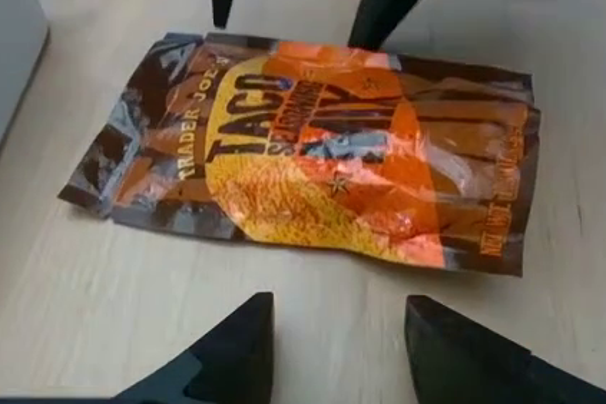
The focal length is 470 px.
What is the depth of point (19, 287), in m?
0.123
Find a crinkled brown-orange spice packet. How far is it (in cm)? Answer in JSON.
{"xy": [277, 142], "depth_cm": 12.9}
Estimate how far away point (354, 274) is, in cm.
12.3
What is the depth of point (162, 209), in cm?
13.3
